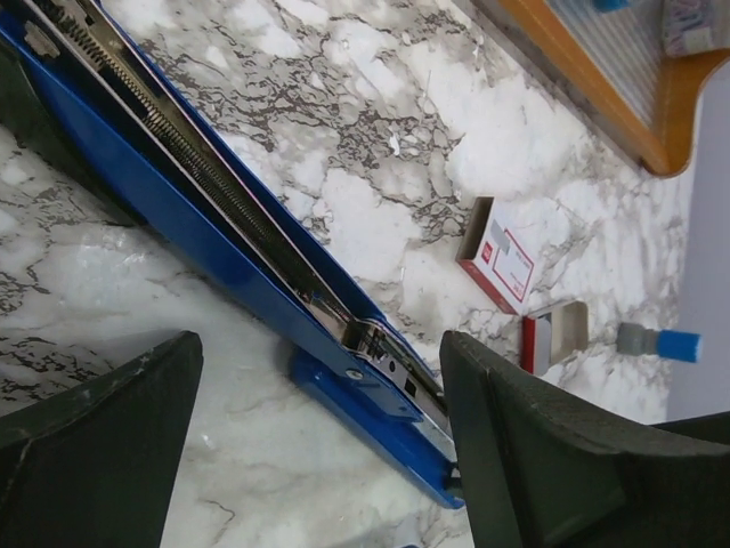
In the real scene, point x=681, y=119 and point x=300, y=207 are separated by 46.1cm, point to point.
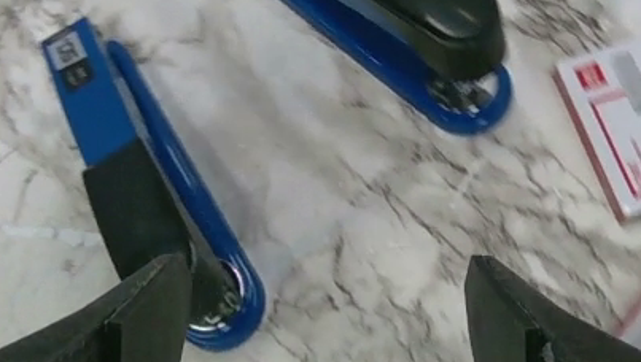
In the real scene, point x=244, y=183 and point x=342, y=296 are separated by 6.5cm, point to point.
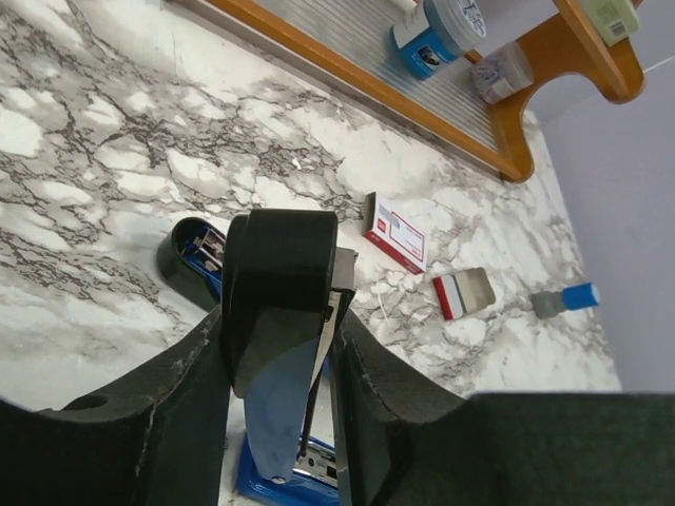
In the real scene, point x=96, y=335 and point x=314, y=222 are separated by 12.8cm, point to point.
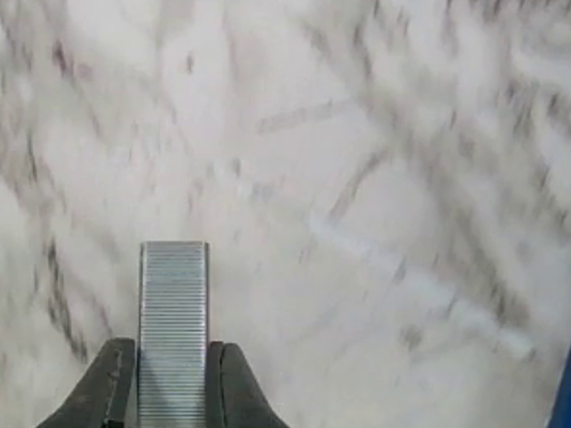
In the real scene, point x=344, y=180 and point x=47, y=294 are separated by 7.9cm, point to point.
